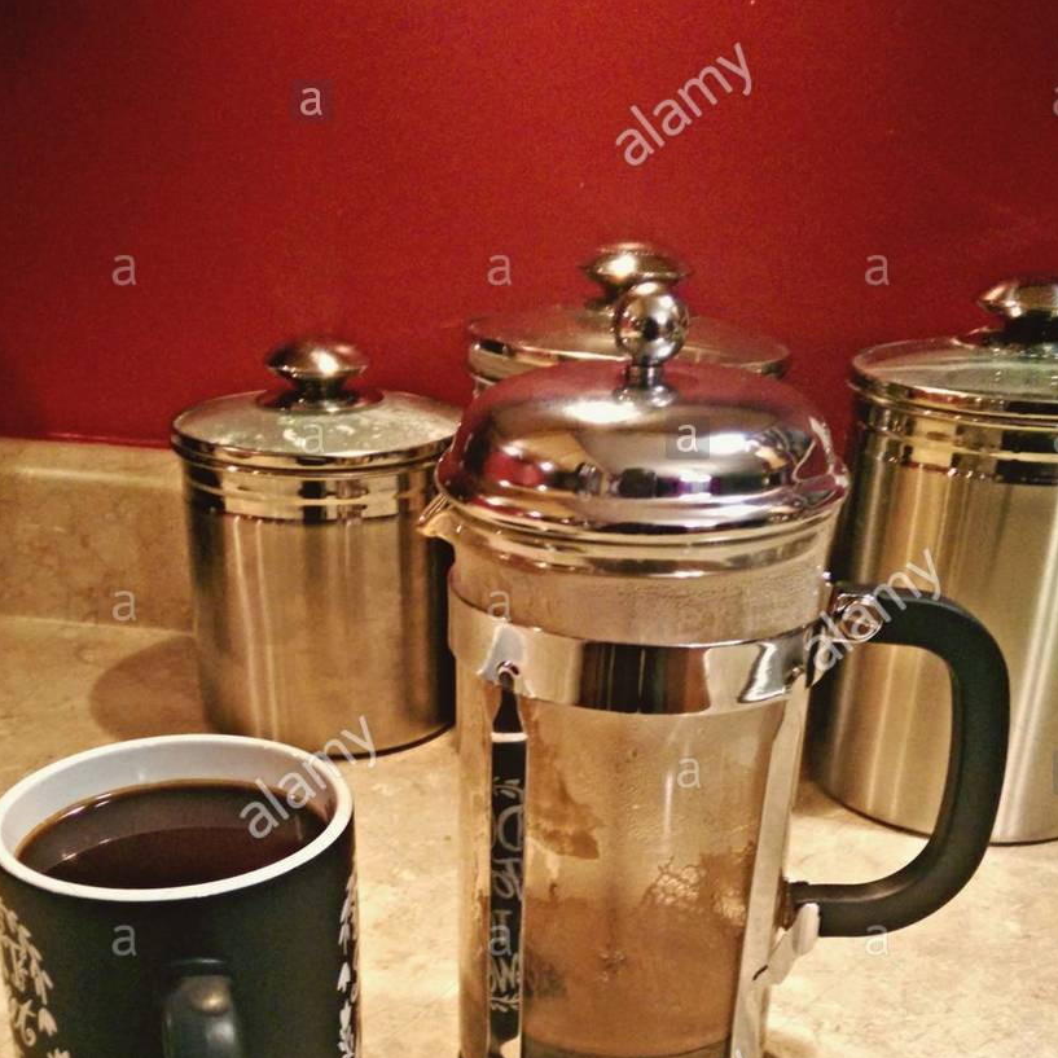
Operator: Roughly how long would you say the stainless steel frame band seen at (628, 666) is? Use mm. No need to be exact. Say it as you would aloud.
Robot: Eighty-seven millimetres
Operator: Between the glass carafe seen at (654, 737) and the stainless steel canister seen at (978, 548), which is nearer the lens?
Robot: The glass carafe
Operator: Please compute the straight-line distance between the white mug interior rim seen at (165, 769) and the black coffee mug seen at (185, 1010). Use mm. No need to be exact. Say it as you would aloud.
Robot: One hundred millimetres
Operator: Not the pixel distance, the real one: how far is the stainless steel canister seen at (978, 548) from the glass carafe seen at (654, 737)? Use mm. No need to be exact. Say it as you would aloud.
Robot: Two hundred forty-six millimetres
